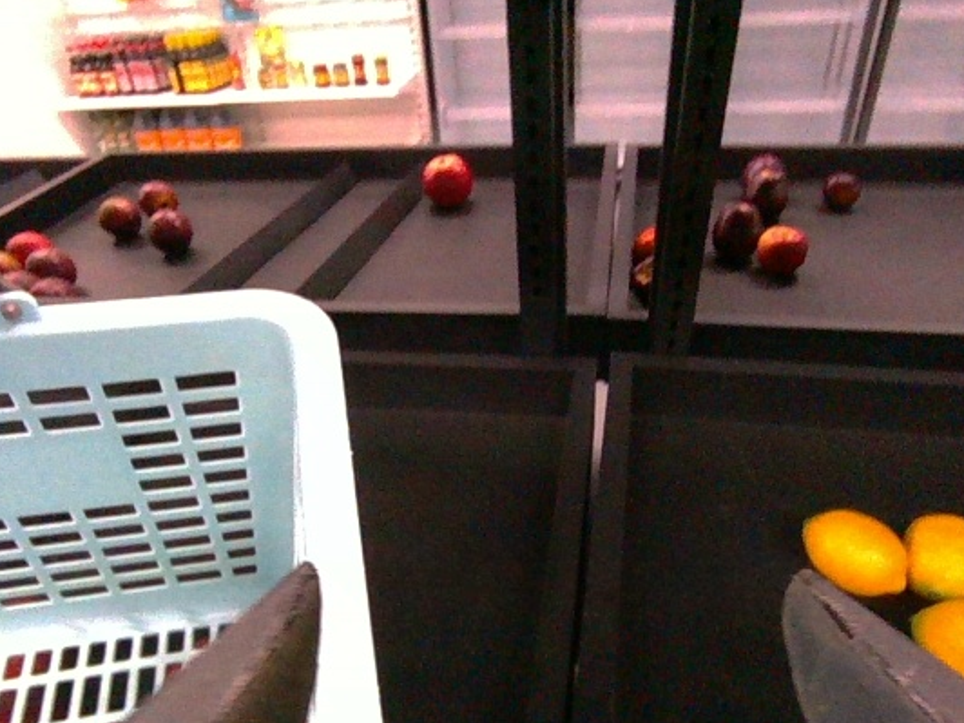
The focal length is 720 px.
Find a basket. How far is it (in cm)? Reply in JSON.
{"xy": [133, 462], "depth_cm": 34.7}
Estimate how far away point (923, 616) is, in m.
0.58
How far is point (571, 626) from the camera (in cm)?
56.8
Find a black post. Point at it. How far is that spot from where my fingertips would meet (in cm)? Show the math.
Where the fingertips would meet: at (549, 593), depth ≈ 10.0 cm
Black post: at (687, 203), depth ≈ 76.7 cm
Ahead = object depth - fingertip depth = 76.7 - 10.0 = 66.7 cm
Right of the fingertips ≈ 19.9 cm
Down from the fingertips ≈ -26.5 cm
Distance = √(ahead² + right² + down²) = √(66.7² + 19.9² + (-26.5)²) = 74.5 cm
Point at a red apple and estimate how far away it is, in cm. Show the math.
Pixel: (446, 178)
Opposite edges: (447, 154), (447, 207)
Size in the image = 207 - 154 = 53 px
True size ≈ 10.0 cm
Distance from the camera = focal length · true size / size in the image = 720 · 10.0 / 53 = 135.8 cm
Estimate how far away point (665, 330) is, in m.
0.85
